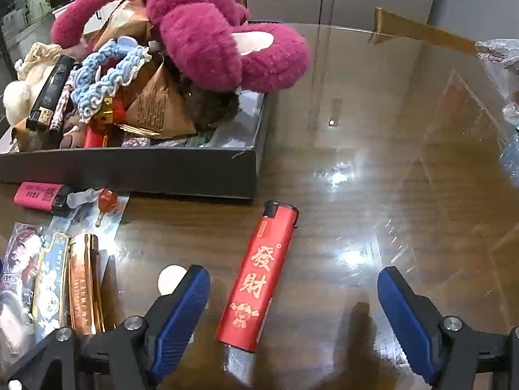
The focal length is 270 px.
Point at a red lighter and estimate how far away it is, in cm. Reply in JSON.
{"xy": [245, 313], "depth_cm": 11.0}
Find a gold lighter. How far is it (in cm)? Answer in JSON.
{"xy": [85, 296], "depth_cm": 10.3}
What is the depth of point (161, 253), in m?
0.137
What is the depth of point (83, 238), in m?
0.122
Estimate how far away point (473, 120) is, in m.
0.239
